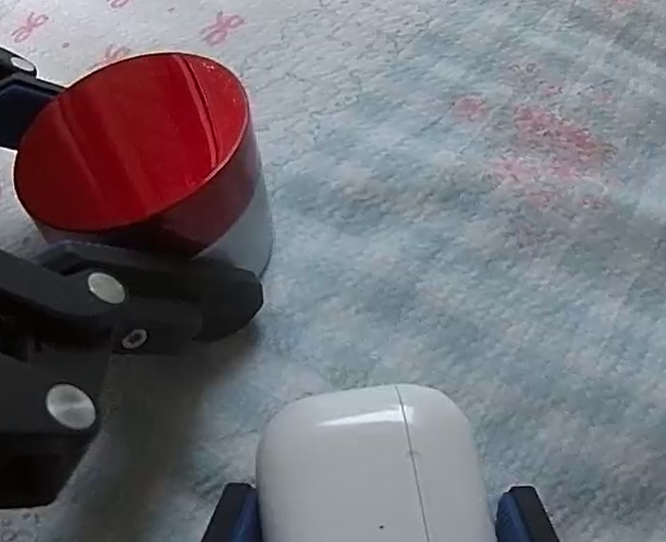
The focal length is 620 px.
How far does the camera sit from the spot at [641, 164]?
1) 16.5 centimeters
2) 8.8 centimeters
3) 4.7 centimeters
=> 1)
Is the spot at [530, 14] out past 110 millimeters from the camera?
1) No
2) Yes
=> 2)
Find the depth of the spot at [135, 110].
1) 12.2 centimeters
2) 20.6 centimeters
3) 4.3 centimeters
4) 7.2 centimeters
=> 1)
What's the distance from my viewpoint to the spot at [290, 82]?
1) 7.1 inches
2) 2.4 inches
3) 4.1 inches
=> 1)
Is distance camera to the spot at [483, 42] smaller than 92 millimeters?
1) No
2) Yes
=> 1)
